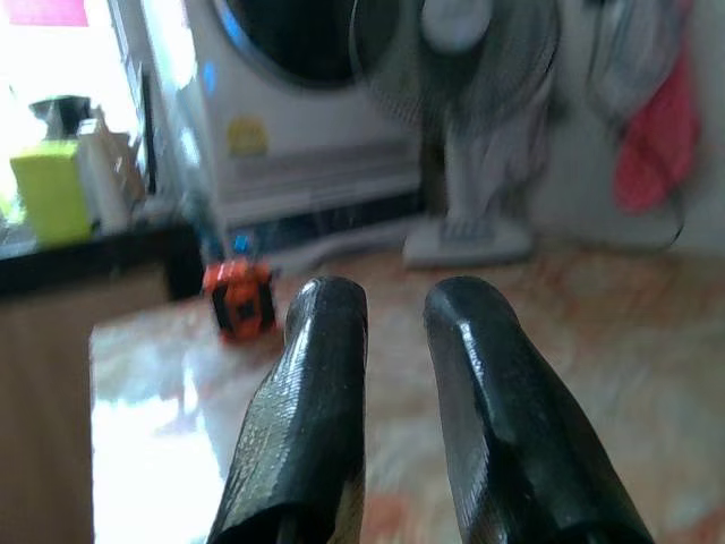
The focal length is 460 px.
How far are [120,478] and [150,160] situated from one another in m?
0.735

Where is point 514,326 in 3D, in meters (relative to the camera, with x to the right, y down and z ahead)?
(0.026, 0.009, 0.079)

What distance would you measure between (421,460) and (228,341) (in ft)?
1.033

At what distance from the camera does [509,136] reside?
932mm

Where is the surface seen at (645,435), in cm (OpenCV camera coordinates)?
(19.7, 11.4, 31.9)

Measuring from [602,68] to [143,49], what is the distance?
0.906 meters

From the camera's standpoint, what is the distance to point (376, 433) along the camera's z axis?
1.172 ft

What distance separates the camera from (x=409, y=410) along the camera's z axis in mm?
382

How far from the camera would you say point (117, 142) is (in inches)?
35.33

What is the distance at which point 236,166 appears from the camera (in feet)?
2.963

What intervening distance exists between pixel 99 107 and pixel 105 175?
0.138 m

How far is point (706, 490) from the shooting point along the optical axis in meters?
0.269

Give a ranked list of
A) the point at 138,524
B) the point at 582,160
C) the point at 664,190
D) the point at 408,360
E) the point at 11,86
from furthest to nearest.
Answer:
the point at 11,86 > the point at 582,160 > the point at 664,190 > the point at 408,360 > the point at 138,524

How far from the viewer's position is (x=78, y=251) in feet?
2.813

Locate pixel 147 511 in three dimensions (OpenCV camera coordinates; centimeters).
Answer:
(-14.6, 16.0, 30.6)

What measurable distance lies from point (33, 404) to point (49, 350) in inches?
4.04

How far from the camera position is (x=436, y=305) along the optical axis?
9.5cm

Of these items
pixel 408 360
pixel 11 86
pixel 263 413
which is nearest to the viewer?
pixel 263 413

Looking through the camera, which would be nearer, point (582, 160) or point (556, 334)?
point (556, 334)

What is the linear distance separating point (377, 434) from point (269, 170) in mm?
702

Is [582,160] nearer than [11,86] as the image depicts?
Yes

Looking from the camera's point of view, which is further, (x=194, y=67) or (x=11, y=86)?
(x=11, y=86)

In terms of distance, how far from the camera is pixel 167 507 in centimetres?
30.8
